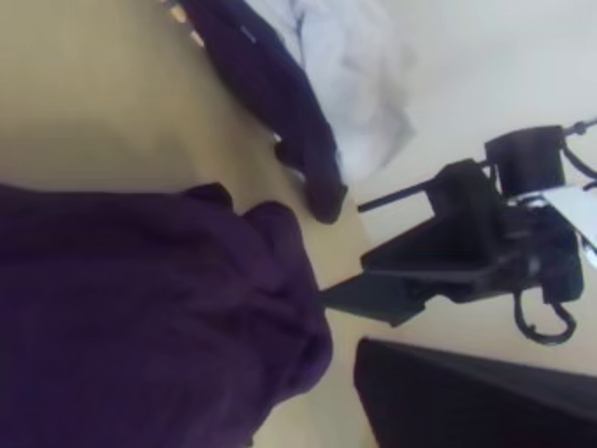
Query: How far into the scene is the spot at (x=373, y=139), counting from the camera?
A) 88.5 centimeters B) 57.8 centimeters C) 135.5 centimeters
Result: B)
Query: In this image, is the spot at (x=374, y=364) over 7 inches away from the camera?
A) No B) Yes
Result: A)
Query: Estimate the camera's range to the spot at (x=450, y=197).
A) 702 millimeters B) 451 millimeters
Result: B)
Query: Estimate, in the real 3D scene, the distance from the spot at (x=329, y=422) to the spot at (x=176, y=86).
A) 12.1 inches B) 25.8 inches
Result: A)
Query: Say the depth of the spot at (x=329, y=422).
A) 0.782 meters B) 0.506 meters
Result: B)
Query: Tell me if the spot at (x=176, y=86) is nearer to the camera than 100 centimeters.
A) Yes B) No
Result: A)
